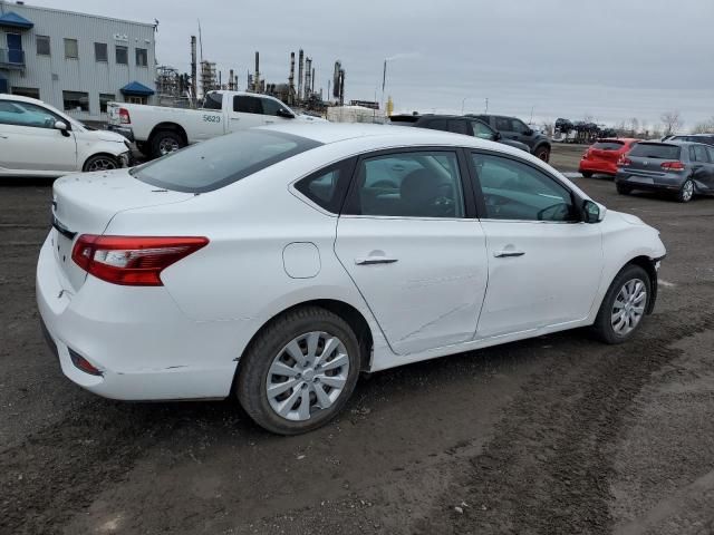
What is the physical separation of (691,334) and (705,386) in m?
1.15

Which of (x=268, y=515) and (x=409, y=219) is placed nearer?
(x=268, y=515)

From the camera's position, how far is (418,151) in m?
3.59

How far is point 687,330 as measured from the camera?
5.30 meters

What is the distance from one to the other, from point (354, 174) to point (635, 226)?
2.70 metres

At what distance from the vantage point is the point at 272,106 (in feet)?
51.1

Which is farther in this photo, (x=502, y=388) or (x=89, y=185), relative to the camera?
(x=502, y=388)

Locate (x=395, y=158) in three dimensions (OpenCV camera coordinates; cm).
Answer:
(23, -65, 349)

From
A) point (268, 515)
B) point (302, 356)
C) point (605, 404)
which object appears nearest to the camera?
point (268, 515)

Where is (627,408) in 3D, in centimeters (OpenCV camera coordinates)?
(174, 91, 377)

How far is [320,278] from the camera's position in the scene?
9.76ft

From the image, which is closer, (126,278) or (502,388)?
(126,278)

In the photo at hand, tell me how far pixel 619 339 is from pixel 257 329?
3282 millimetres

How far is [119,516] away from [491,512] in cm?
166

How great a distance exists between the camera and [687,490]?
2.95m

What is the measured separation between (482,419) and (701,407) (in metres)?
1.54

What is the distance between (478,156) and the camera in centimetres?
382

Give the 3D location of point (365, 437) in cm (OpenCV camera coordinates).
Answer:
(5, 94, 325)

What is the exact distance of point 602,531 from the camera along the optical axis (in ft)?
8.64

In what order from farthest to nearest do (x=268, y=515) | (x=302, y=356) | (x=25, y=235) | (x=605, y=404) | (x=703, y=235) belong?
(x=703, y=235)
(x=25, y=235)
(x=605, y=404)
(x=302, y=356)
(x=268, y=515)

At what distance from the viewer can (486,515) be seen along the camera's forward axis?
270 centimetres

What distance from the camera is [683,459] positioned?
10.6ft

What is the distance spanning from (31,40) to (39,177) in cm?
3752
